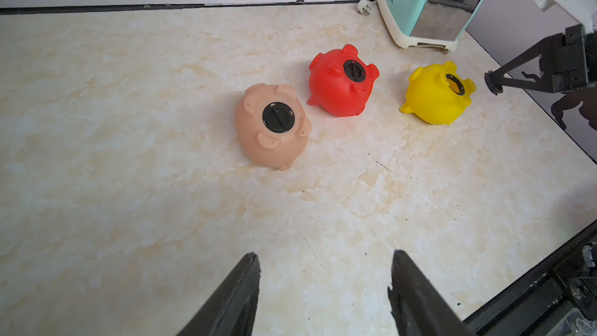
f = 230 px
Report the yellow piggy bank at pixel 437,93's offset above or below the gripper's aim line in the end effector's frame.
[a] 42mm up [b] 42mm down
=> b
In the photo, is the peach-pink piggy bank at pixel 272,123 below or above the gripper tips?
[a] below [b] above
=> b
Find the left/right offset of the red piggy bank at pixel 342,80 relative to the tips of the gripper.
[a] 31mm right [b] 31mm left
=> a
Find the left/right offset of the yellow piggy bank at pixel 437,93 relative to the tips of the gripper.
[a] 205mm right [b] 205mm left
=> a
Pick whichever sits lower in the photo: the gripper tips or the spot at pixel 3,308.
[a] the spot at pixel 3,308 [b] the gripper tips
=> a
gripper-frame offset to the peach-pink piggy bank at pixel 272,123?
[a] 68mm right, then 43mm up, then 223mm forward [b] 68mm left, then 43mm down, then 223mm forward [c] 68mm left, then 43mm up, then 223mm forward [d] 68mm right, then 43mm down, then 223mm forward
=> b
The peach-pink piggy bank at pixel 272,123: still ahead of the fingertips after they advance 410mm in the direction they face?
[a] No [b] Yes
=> a
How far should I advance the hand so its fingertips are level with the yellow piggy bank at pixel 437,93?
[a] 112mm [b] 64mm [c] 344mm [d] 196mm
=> c
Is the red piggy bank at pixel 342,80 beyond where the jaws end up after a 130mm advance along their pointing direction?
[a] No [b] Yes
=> b
